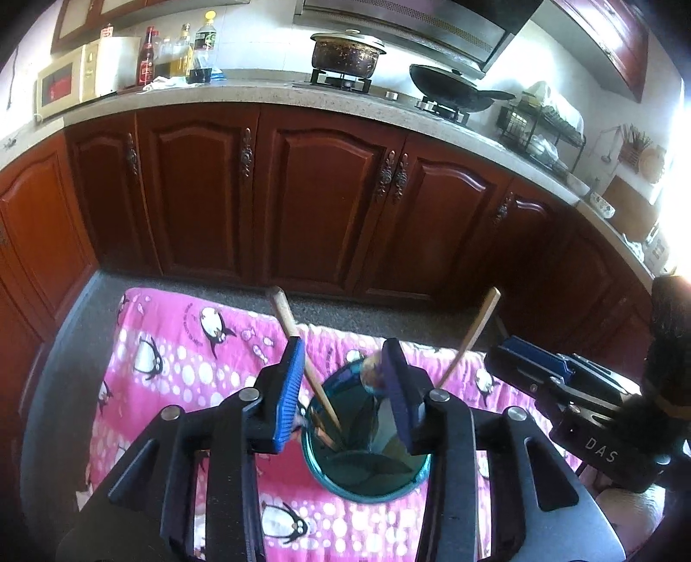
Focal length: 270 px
> Give the depth of pixel x=419, y=440 relative to the camera.
65 millimetres.
> What's the difference between how far pixel x=548, y=239 is and how far pixel x=137, y=407 is from the camera?
652 millimetres.
> How far into the scene is pixel x=179, y=411, counting from the camera?
65 millimetres.
> Which sits further from the lens, pixel x=188, y=387 or pixel x=551, y=150?
Pixel x=551, y=150.
> Depth to pixel x=220, y=396, please.
273 millimetres.
